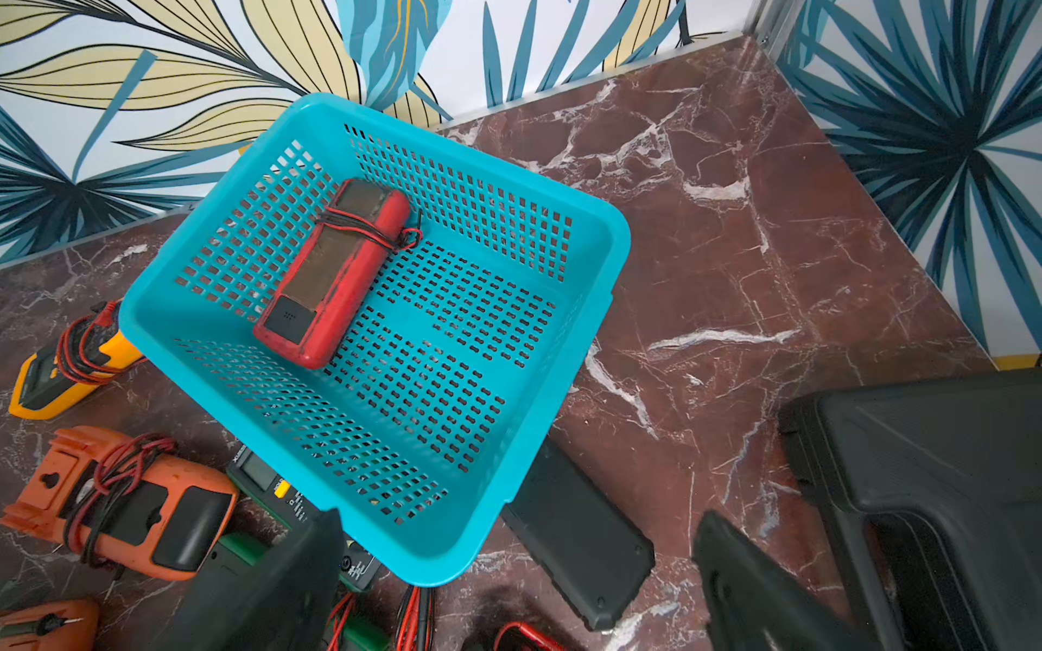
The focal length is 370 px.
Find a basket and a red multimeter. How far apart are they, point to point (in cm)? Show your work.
Basket: pixel (403, 435), depth ≈ 33.7 cm
Red multimeter: pixel (305, 319), depth ≈ 34.5 cm
Gap across the image ≈ 13.7 cm
Depth gap = 34.5 − 33.7 = 0.8 cm
Distance = √(gap across the image² + depth gap²) = √(13.7² + 0.8²) = 13.7 cm
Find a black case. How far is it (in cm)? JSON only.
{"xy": [920, 459], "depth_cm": 22.5}
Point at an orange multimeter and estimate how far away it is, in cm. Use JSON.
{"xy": [160, 523], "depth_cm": 30.1}
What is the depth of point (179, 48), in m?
0.37
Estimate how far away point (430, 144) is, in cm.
31.7
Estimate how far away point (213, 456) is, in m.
0.36
